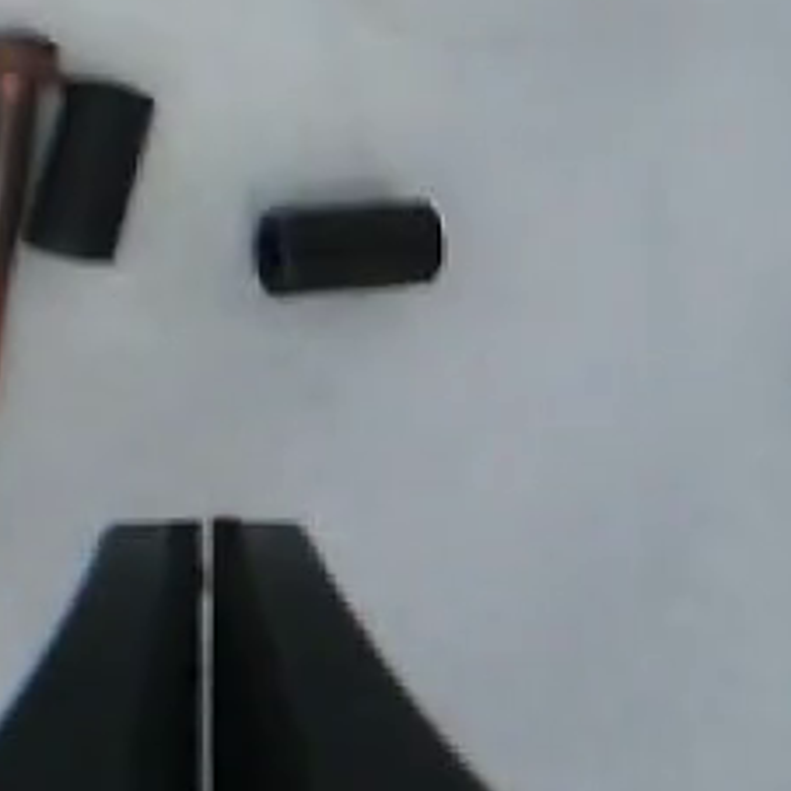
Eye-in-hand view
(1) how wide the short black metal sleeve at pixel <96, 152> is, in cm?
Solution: About 1.7 cm.
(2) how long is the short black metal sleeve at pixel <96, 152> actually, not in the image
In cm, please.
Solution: About 3.3 cm.
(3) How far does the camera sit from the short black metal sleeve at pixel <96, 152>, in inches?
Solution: About 12.4 in.
